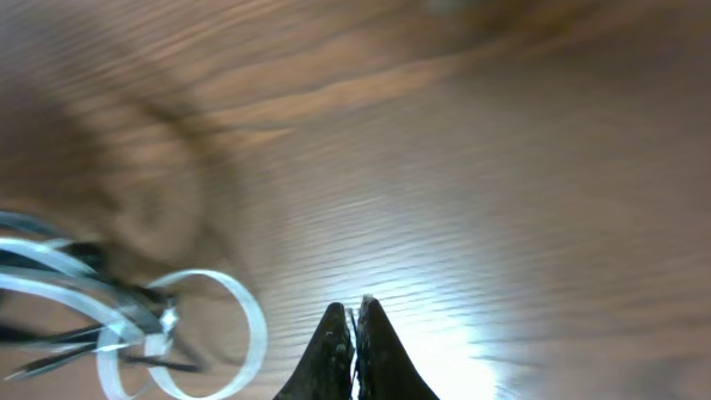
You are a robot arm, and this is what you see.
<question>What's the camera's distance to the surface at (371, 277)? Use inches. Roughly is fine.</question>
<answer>10 inches</answer>
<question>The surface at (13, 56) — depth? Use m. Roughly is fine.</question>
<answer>0.30 metres</answer>
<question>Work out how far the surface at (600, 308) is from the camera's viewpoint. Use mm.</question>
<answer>221 millimetres</answer>
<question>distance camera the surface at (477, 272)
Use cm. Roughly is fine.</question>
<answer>23 centimetres</answer>
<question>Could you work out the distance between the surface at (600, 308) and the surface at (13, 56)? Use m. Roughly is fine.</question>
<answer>0.45 metres</answer>
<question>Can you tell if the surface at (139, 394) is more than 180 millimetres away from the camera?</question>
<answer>yes</answer>
